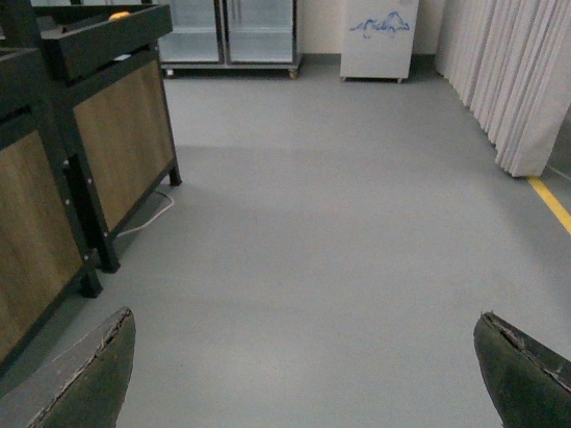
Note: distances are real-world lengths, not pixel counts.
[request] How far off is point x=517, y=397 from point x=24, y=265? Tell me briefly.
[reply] roughly 111.0 centimeters
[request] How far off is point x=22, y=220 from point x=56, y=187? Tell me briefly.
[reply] roughly 14.8 centimeters
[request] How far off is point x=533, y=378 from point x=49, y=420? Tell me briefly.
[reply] roughly 8.8 centimeters
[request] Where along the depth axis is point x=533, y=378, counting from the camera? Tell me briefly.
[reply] The depth is 8.0 centimeters.
